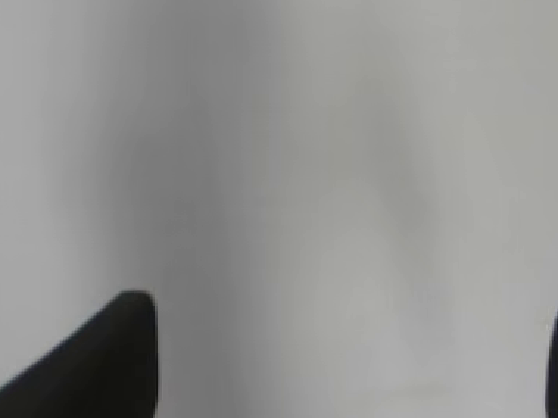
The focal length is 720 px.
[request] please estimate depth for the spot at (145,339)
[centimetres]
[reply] 11.5
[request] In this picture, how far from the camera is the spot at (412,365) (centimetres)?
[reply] 30.7
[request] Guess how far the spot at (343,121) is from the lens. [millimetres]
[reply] 317
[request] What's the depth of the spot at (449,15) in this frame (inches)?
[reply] 12.4
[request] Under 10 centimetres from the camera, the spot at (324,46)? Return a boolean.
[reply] false
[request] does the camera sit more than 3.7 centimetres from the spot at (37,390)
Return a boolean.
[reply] true
